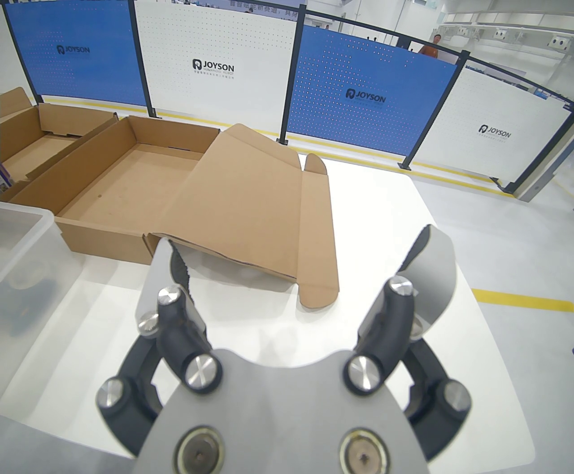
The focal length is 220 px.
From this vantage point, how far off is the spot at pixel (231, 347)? Approximately 0.24 metres.
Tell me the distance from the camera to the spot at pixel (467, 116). Maybe 2.02 metres.
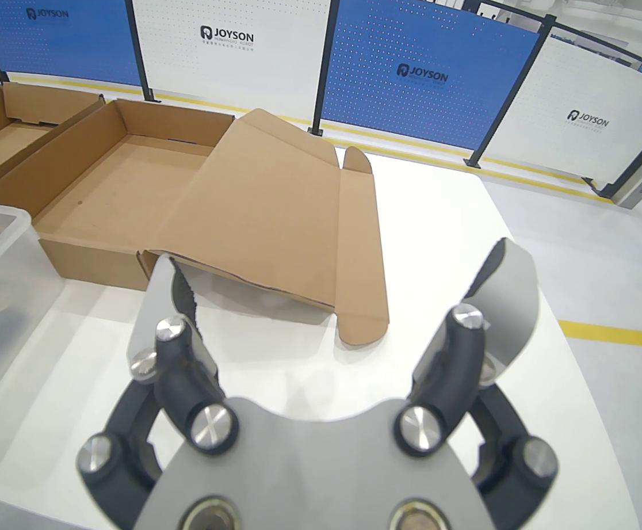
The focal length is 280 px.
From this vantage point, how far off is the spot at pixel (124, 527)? Approximately 0.06 metres.
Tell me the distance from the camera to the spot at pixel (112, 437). Maybe 0.07 metres.
